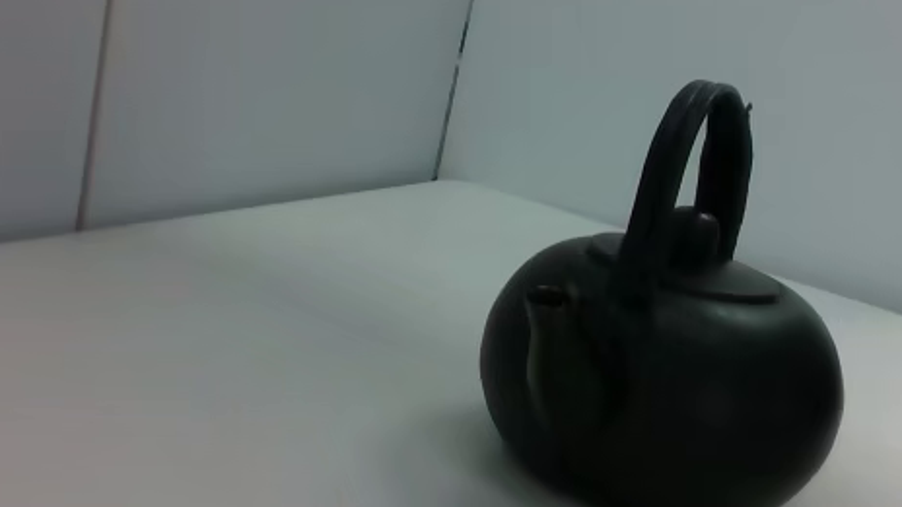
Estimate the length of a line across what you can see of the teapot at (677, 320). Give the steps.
Physical size ≈ 11.4 cm
Opposite edges: (585, 237), (825, 455)
Size in the image = √((825 - 585)² + (455 - 237)²) = 324 px
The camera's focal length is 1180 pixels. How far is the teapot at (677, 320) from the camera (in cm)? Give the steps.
Depth = focal length × physical size / size in the image = 1180 × 11.4 / 324 = 41.5 cm
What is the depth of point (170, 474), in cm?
39.7
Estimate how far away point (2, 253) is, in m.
0.589
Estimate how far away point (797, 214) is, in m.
0.873
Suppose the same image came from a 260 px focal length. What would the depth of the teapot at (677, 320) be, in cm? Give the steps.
Depth = focal length × physical size / size in the image = 260 × 11.4 / 324 = 9.1 cm
